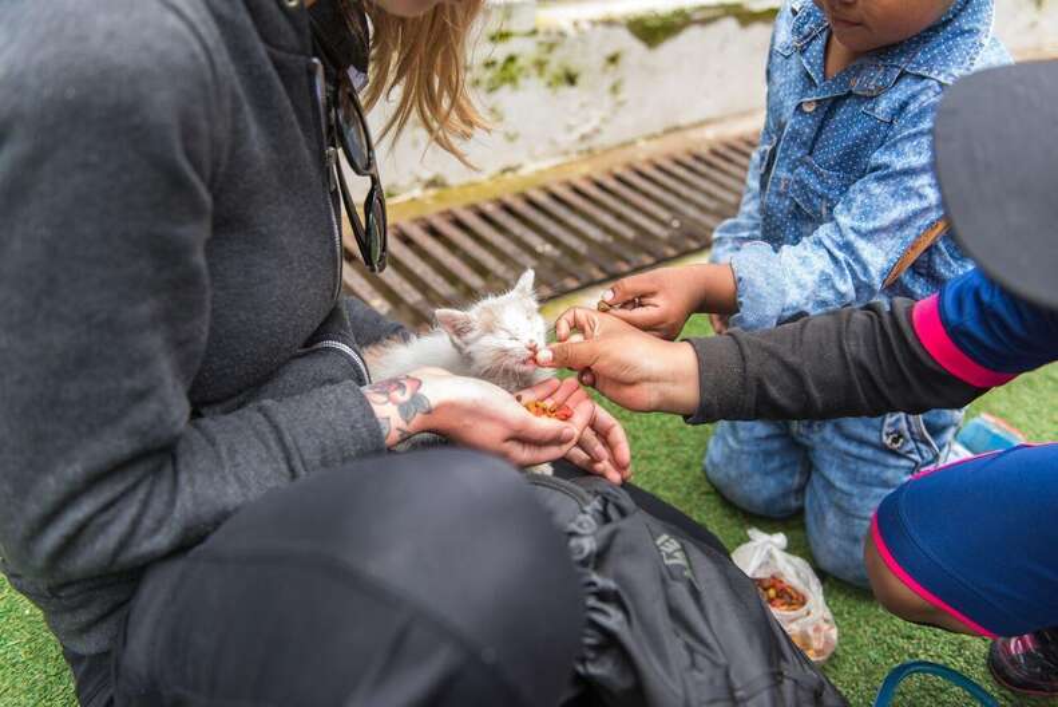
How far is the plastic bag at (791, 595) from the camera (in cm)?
79.8
